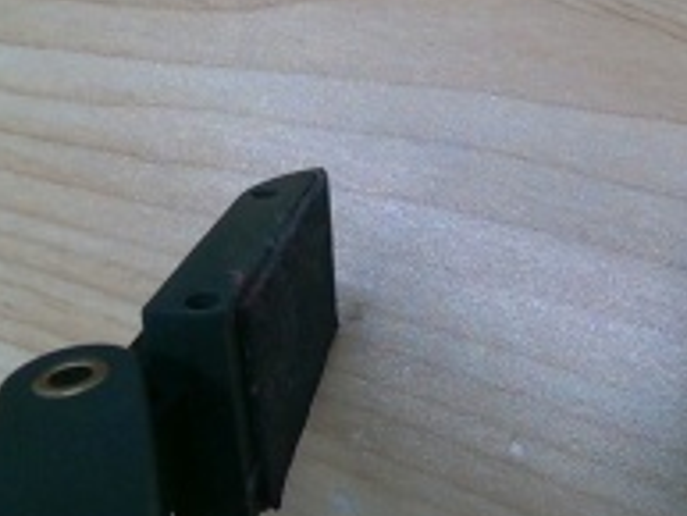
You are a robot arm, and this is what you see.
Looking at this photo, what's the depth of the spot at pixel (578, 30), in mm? ~128 millimeters
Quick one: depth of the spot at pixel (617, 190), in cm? ~11.5 centimeters
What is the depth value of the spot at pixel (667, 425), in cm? ~10.0 centimeters
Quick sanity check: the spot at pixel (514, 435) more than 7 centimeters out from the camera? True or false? True
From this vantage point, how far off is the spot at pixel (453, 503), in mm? ~102 millimeters
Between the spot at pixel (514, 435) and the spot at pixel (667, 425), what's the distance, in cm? ~2.1 centimeters
